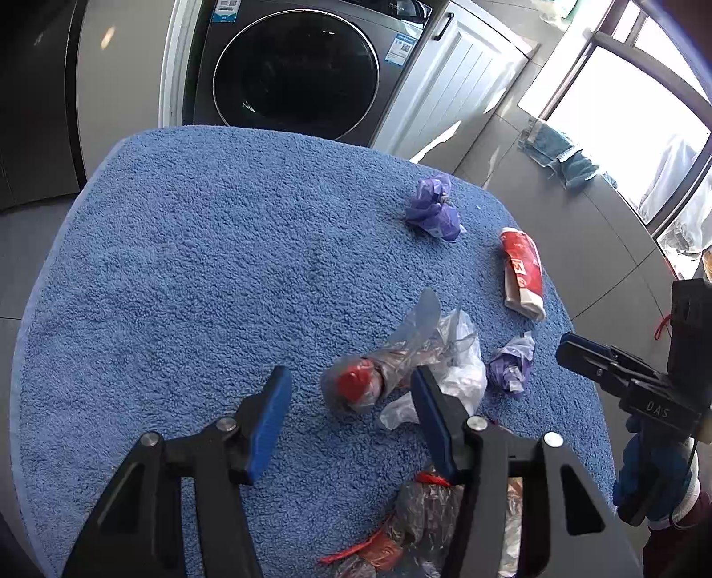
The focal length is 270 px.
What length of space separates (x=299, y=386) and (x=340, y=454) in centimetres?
4.3

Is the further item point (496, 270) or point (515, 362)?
point (496, 270)

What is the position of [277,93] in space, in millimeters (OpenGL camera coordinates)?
(-213, 588, -591)

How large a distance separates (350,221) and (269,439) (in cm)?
19.4

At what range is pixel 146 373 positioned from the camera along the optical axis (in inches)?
4.36

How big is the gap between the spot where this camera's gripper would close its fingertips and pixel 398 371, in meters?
0.023

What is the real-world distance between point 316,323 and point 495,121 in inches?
43.36

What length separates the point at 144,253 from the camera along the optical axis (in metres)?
0.145

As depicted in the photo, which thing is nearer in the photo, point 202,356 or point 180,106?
point 202,356

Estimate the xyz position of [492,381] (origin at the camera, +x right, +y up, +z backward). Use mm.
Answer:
(110, -63, -186)

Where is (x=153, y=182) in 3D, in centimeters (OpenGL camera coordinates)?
(-17.4, 10.3, -17.7)

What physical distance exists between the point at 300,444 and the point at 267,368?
4.5cm

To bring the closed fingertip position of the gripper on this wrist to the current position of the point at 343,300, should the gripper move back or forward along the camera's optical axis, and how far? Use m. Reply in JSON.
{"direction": "forward", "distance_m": 0.052}

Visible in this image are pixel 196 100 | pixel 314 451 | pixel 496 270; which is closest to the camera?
pixel 314 451

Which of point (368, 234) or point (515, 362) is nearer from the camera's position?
point (515, 362)

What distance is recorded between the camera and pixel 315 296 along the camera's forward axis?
0.176 m

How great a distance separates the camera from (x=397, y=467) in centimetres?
13.3

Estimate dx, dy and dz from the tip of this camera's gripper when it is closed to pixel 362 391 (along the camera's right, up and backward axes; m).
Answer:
(0.004, -0.002, 0.024)

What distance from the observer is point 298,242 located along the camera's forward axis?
19.7cm

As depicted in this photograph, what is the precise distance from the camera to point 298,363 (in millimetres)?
148

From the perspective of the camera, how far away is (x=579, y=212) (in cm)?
55.2

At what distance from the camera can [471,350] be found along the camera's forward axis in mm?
163

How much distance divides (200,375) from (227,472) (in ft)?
0.271

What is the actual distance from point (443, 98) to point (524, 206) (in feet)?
1.537

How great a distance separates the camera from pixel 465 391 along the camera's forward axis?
0.451 ft

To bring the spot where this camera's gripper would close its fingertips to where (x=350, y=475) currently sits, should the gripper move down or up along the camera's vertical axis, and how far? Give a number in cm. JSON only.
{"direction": "down", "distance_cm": 5.9}

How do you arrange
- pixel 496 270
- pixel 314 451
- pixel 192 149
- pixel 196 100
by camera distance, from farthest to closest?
pixel 196 100, pixel 496 270, pixel 192 149, pixel 314 451
